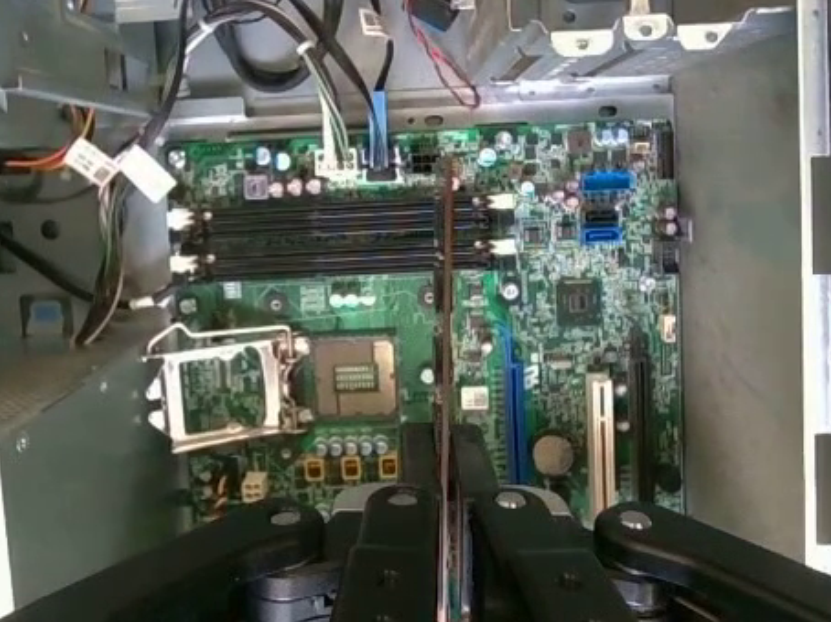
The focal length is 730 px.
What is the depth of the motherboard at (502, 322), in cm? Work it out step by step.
Real size ≈ 23.7 cm
Opposite edges: (183, 329), (677, 319)
Apparent size = √((677 − 183)² + (329 − 319)²) = 494 px
Distance from the camera = focal length × real size / apparent size = 730 × 23.7 / 494 = 35.0 cm
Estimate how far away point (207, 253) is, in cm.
34.4
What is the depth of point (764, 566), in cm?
9.4
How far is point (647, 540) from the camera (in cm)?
10.2
